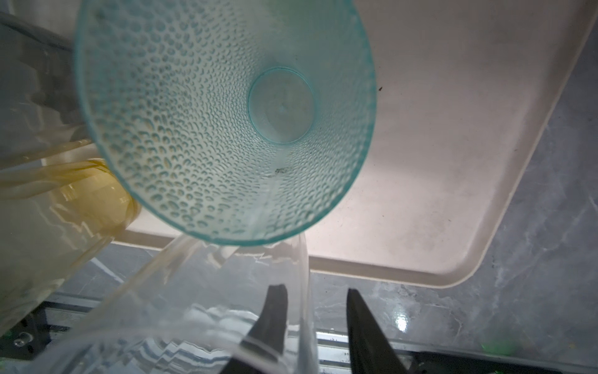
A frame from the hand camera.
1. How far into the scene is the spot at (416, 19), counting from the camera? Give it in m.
Maybe 0.150 m.
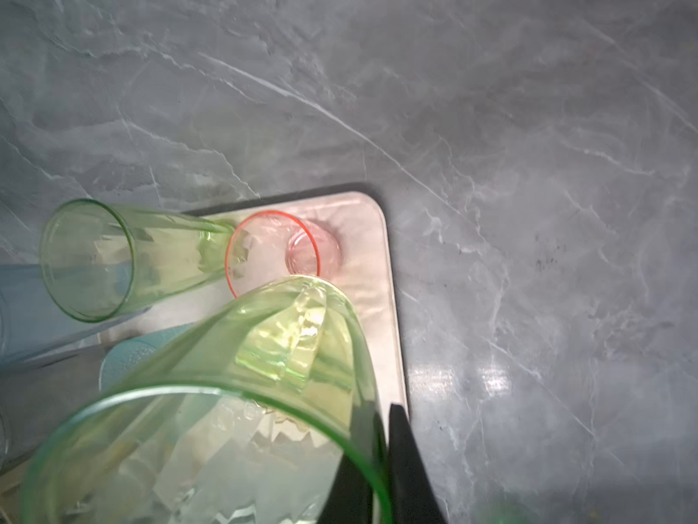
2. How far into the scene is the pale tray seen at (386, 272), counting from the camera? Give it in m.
Maybe 0.310 m.
